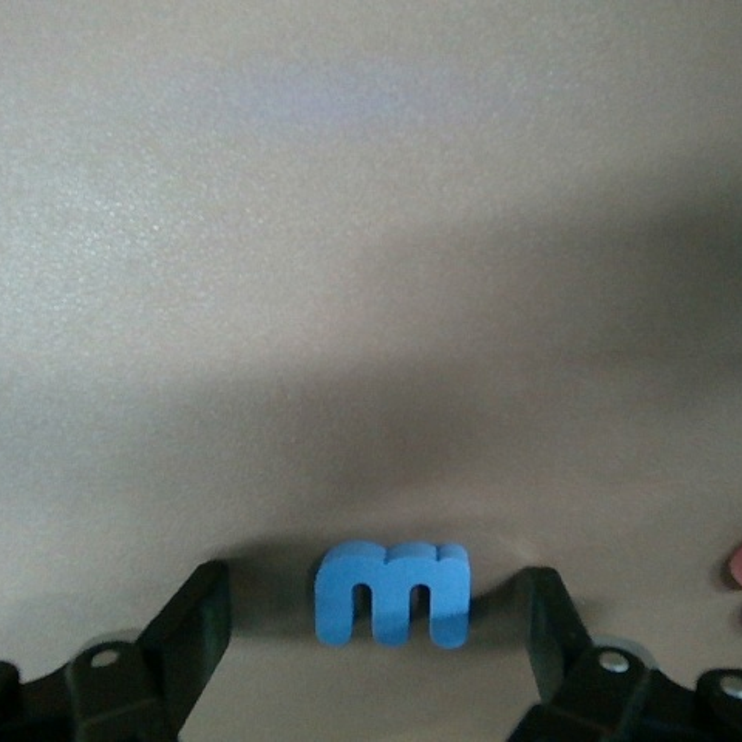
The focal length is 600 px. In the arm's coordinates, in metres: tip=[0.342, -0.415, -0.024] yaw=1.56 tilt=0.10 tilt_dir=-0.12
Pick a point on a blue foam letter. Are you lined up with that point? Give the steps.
Blue foam letter: pixel (391, 594)
Where the gripper would land: (380, 604)
Gap right in the image ≈ 0.005 m
Gap up in the image ≈ 0.015 m
Image right, in the arm's axes = (cos(yaw), sin(yaw)) = (cos(1.56), sin(1.56)) = (0.011, 1.000)
Image up, in the arm's axes = (-sin(yaw), cos(yaw)) = (-1.000, 0.011)
Move = gap right * image right + gap up * image up = 0.005 * (0.011, 1.000) + 0.015 * (-1.000, 0.011) = (-0.015, 0.005) m
Target = tip + move = (0.342, -0.415) + (-0.015, 0.005) = (0.327, -0.410) m
Length of the move = sqrt((-0.015)^2 + 0.005^2) = 0.016 m
Lined up (within 0.02 m)? 0.016 < 0.02, so yes
